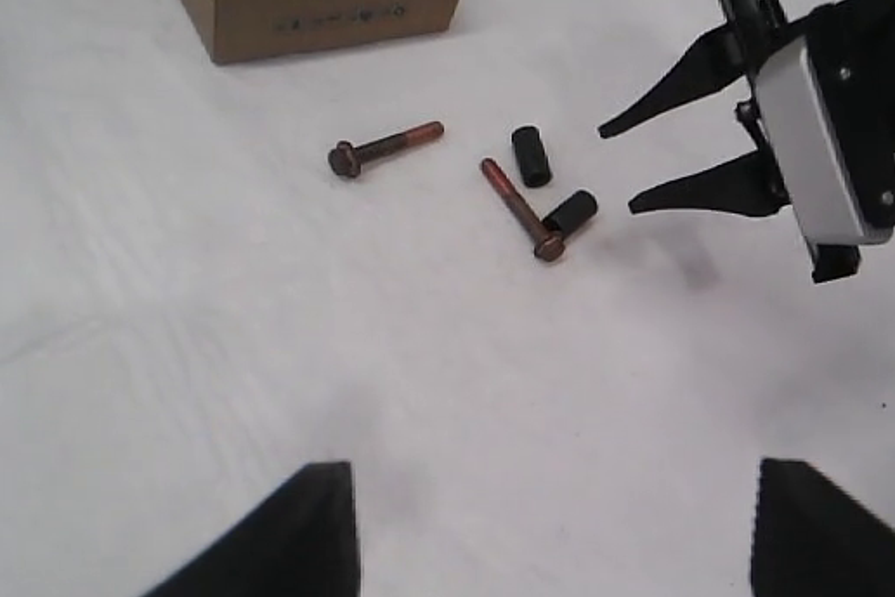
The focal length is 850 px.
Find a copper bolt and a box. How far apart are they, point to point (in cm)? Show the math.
Copper bolt: pixel (547, 242), depth ≈ 48.8 cm
Box: pixel (245, 16), depth ≈ 46.6 cm
Offset across the image ≈ 20.3 cm
Depth offset = 48.8 - 46.6 = 2.2 cm
Straight-line distance = √(offset across the image² + depth offset²) = √(20.3² + 2.2²) = 20.4 cm
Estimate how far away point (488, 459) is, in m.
0.43
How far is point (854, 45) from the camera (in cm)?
33.2
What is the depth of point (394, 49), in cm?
54.1
